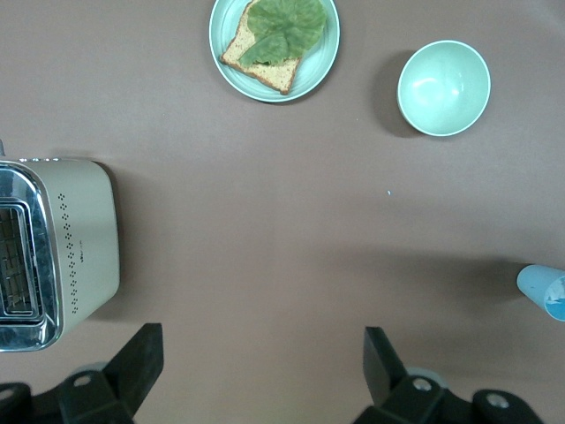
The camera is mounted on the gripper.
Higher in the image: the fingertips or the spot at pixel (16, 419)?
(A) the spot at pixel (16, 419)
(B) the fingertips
B
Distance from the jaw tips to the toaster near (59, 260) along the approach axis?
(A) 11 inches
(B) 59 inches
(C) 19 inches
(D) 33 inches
A
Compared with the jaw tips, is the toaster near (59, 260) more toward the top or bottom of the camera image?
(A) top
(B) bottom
A
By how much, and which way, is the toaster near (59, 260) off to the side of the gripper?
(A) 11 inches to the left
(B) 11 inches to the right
A
